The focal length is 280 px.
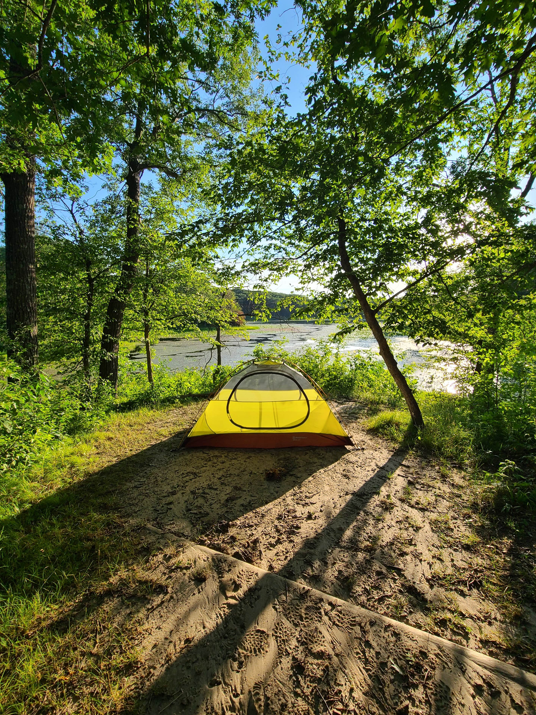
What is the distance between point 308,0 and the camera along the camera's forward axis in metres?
3.07

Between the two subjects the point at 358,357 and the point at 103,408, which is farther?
the point at 358,357

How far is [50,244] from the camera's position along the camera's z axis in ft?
20.2

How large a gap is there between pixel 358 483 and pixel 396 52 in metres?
4.28

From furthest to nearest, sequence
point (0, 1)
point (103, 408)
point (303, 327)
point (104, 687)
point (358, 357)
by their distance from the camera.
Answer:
point (303, 327)
point (358, 357)
point (103, 408)
point (0, 1)
point (104, 687)

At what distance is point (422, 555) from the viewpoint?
97.0 inches

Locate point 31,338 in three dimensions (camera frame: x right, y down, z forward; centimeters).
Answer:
(-407, -35, 501)

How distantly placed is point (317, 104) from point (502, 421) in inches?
194

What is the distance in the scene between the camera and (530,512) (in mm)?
2884

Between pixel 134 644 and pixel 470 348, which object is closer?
pixel 134 644

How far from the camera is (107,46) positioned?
379 cm

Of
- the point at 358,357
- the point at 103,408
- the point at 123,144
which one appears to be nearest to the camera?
the point at 103,408

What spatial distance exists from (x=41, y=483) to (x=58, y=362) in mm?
4984

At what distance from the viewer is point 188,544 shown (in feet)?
8.49

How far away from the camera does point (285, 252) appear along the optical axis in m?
5.33

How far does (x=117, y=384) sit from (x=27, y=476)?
16.5ft

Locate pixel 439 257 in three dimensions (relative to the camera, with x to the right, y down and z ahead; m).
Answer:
(2.65, -1.57, 4.29)

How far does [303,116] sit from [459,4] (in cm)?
173

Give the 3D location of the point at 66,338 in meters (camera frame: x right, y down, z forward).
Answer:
(-5.11, -0.50, 7.36)

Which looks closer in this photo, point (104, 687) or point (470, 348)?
point (104, 687)

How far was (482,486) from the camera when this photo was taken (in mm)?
3374

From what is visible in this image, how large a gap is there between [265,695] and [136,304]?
27.0 ft

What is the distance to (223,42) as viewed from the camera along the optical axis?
3392 mm
